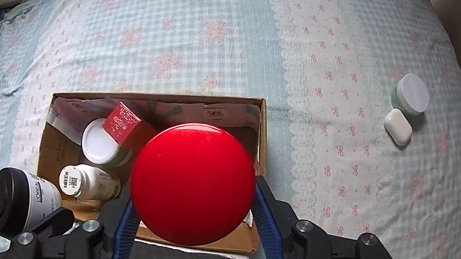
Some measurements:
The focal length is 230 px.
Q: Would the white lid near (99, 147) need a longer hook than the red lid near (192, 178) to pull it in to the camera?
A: yes
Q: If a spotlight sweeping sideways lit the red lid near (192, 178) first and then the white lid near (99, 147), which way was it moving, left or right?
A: left
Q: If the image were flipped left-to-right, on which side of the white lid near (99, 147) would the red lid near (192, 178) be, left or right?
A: left
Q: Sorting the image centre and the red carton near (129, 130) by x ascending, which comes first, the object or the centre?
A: the object
